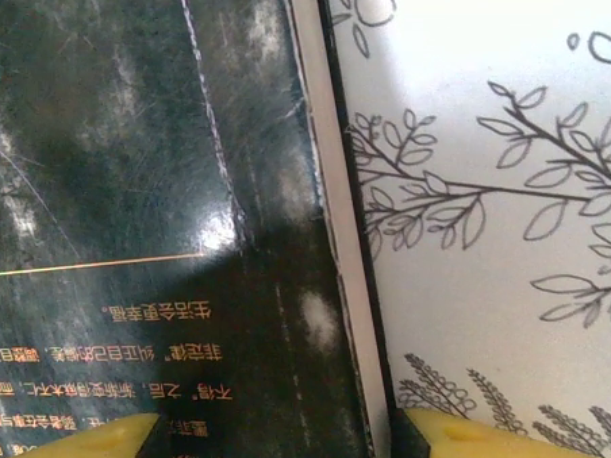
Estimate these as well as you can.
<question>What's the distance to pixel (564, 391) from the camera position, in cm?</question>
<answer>About 8.4 cm</answer>
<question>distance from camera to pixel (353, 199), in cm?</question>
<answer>About 8.4 cm</answer>
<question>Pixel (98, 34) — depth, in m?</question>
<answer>About 0.074 m</answer>
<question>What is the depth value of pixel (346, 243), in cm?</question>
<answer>About 7.8 cm</answer>
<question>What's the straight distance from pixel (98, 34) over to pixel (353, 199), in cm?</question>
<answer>About 4.5 cm</answer>
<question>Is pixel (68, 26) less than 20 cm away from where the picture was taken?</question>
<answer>Yes</answer>
